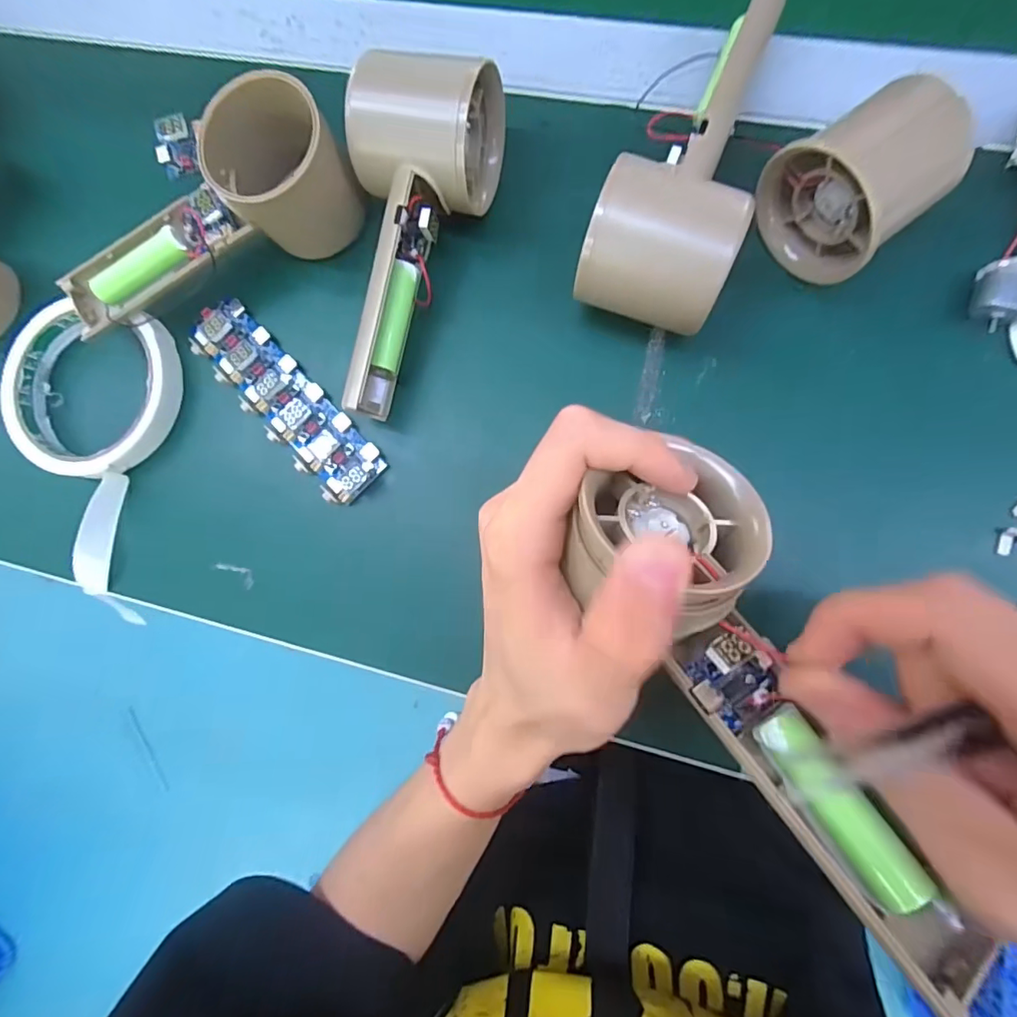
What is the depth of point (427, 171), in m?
0.21
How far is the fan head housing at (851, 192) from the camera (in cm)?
21.1
